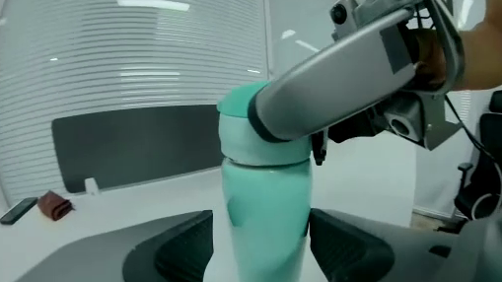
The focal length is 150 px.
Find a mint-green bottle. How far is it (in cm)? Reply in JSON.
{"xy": [266, 179], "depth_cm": 7.6}
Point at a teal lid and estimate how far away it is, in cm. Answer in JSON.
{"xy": [234, 105], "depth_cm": 7.3}
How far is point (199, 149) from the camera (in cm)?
53.1
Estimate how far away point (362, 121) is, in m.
0.13
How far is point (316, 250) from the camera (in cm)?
6.3
